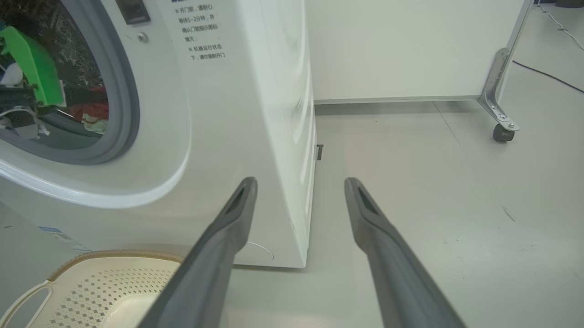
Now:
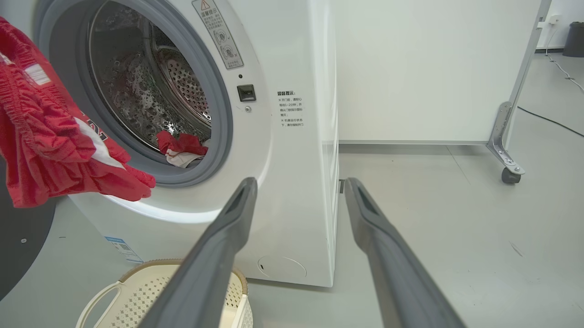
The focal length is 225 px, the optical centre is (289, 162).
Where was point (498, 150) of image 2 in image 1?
[491, 105]
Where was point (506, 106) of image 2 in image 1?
[503, 53]
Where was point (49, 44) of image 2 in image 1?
out of view
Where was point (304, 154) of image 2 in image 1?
[236, 105]
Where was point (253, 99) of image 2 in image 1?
[146, 19]
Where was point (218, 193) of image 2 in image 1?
[146, 169]
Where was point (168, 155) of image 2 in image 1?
[85, 122]
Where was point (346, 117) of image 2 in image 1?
[323, 72]
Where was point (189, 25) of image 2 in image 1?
out of view
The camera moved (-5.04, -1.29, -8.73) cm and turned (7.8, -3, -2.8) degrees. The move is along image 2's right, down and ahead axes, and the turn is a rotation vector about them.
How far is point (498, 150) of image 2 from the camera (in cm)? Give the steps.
In image 1: (491, 105)
Lens distortion: too large to triangulate
Depth by eye ≈ 72.4 cm
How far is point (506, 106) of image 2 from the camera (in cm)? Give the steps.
In image 1: (503, 53)
Lens distortion: too large to triangulate
Depth by eye ≈ 67.4 cm
